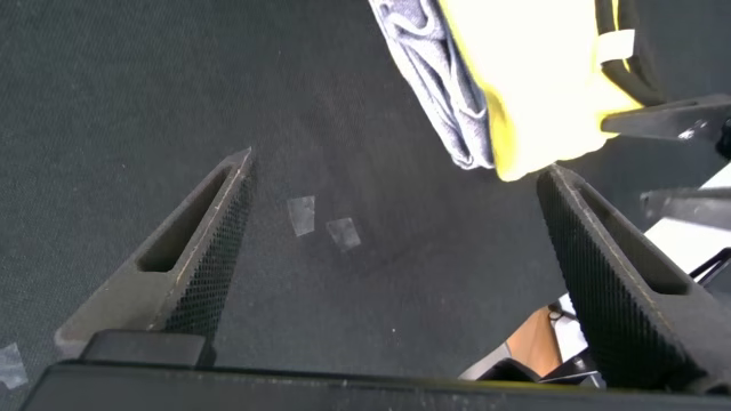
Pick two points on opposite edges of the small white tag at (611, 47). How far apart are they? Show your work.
Physical size ≈ 2.3 cm
Edge pixels: (597, 47), (633, 47)
Apparent size = 633 - 597 = 36 px
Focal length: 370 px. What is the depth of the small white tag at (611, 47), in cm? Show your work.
Distance from the camera = focal length × physical size / apparent size = 370 × 2.3 / 36 = 23.6 cm
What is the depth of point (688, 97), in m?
0.433
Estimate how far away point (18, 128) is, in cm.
21.4
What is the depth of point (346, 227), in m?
0.288
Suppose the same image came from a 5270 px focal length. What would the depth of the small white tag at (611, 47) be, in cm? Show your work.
Distance from the camera = focal length × physical size / apparent size = 5270 × 2.3 / 36 = 336.7 cm
